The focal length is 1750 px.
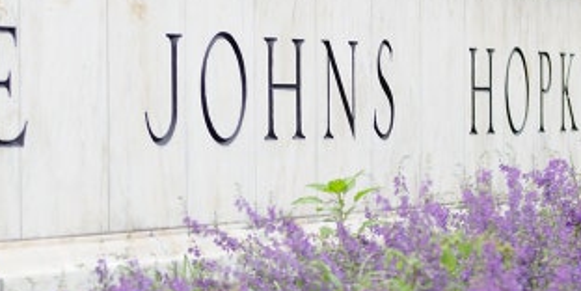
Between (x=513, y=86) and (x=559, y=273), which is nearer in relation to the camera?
(x=559, y=273)

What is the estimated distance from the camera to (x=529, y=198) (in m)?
6.93

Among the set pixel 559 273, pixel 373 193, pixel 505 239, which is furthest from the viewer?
pixel 373 193

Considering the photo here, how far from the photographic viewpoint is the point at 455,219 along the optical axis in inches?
271

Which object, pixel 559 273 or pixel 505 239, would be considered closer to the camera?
pixel 559 273

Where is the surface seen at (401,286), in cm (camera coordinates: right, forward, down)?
(33, 529, 42)

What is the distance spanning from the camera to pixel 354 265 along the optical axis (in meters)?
6.21

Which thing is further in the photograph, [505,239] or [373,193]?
[373,193]

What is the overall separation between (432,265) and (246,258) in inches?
28.2

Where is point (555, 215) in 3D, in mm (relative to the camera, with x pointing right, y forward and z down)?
(1037, 6893, 274)

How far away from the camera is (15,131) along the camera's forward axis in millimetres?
5903

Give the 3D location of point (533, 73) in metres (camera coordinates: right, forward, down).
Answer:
(1.24, 9.05, -0.37)

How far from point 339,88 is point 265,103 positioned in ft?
1.83

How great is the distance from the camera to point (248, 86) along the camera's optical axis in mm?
6888

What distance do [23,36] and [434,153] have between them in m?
2.77

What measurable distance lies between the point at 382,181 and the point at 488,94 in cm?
113

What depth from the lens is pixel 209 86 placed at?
6.67 metres

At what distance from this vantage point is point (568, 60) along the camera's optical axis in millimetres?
9440

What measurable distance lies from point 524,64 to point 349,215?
197 centimetres

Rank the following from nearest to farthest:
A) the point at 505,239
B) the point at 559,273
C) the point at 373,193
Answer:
1. the point at 559,273
2. the point at 505,239
3. the point at 373,193

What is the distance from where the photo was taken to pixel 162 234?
6.43 m

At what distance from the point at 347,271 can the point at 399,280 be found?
0.50m

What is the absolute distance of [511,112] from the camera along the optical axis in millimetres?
8805
